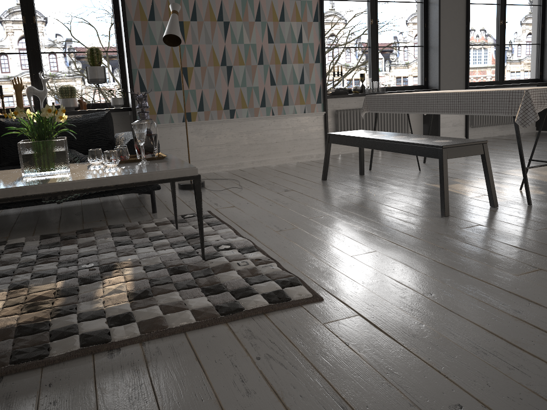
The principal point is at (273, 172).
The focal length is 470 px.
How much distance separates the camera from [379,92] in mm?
6269

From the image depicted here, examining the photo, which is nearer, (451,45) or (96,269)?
(96,269)

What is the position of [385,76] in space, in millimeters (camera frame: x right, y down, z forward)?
(10099, -8727, 42648)

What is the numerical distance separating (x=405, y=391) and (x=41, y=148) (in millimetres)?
1953

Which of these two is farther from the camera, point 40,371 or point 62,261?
point 62,261

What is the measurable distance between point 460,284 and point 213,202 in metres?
2.26

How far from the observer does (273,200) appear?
12.5 feet

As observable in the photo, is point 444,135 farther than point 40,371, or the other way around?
point 444,135

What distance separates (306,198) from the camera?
3.81 m

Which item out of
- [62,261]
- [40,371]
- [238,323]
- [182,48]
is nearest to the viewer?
[40,371]

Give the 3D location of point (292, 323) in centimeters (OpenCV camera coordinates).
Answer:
(7, 56, 176)

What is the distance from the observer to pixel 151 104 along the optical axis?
16.7 feet

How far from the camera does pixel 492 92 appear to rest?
3.34 m

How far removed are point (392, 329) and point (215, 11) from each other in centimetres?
440

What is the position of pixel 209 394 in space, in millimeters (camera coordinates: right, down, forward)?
(-186, 640, 1365)

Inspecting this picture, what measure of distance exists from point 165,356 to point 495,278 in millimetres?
1414

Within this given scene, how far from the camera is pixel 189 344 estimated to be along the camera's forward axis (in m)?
1.65

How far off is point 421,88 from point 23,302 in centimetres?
591

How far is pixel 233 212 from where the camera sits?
3491mm

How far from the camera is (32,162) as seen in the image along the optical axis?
2.32 metres

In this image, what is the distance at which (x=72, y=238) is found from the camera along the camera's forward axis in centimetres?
298

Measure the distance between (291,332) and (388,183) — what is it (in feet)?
9.10

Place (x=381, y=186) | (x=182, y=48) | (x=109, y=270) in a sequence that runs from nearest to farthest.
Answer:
(x=109, y=270) → (x=381, y=186) → (x=182, y=48)
